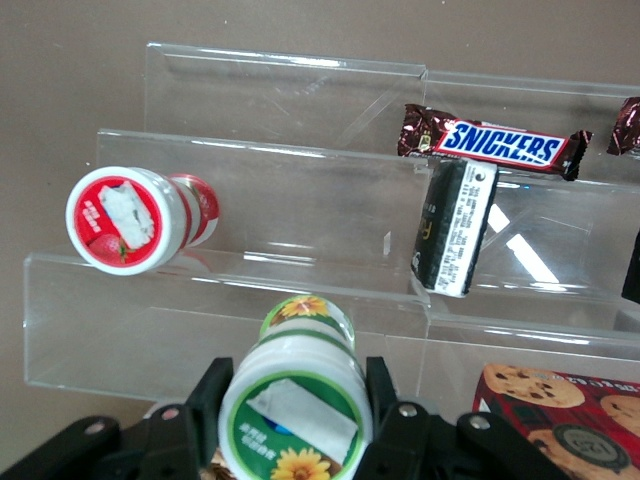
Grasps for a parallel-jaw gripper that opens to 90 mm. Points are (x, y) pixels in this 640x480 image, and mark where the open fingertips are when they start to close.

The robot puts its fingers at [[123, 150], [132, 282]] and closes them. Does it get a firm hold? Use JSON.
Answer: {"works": true}

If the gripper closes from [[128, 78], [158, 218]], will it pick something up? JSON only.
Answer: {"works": false, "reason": "finger_hits_object"}

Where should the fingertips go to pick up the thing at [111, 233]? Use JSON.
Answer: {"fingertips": [[137, 149], [160, 283]]}

